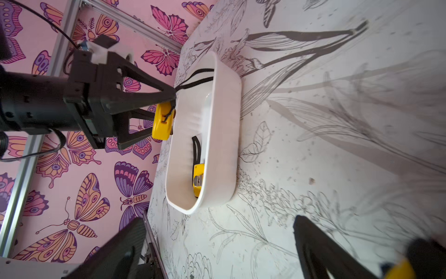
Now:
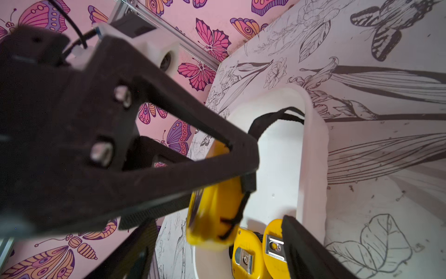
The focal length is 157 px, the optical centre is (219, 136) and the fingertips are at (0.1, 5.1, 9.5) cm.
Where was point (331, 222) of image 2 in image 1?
[243, 138]
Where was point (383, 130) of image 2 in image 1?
[265, 73]
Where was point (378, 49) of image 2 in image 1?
[266, 19]
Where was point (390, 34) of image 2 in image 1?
[271, 8]
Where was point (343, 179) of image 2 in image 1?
[248, 110]
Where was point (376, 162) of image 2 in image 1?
[261, 94]
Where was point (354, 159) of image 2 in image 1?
[253, 96]
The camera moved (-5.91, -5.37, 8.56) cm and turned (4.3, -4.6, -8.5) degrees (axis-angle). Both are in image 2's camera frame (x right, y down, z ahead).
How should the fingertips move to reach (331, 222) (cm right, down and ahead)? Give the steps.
Same point in image 1: (243, 138)
Lens distortion: small
Without the rotation = (243, 138) rotated by (-4.3, 4.6, 8.5) degrees = (255, 154)
Shift in x = 255 − 331 = -76 px
Pixels from centre = 255 − 219 = 36 px
Depth = (focal length × move right − pixels from centre × move ahead) / shift = (157 × (-5.91) − 36 × 8.56) / (-76) = (-927.87 − 308.16) / (-76) = -1236.03 / (-76) = 16.3 cm
Right of the camera ≈ 11.7 cm
Down from the camera ≈ 8.3 cm
Offset = (right, down, depth) − fingertips = (11.7, 8.3, 16.3) − (0.1, 5.1, 9.5) = (11.6, 3.2, 6.8) cm
If I closed now, would that point be between the fingertips? no
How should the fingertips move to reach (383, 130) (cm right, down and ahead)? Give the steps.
Same point in image 1: (265, 73)
Lens distortion: small
Without the rotation = (265, 73) rotated by (-4.3, 4.6, 8.5) degrees = (286, 93)
Shift in x = 286 − 383 = -97 px
Pixels from centre = 286 − 219 = 67 px
Depth = (focal length × move right − pixels from centre × move ahead) / shift = (157 × (-5.91) − 67 × 8.56) / (-97) = (-927.87 − 573.52) / (-97) = -1501.39 / (-97) = 15.5 cm
Right of the camera = (x − centre x) × depth / focal length = (383 − 219) × 15.5 / 157 = 16.2 cm
Down from the camera = (y − centre y) × depth / focal length = (130 − 136) × 15.5 / 157 = -0.6 cm
Offset = (right, down, depth) − fingertips = (16.2, -0.6, 15.5) − (0.1, 5.1, 9.5) = (16.1, -5.7, 6.0) cm
If I closed now, would that point be between the fingertips? no
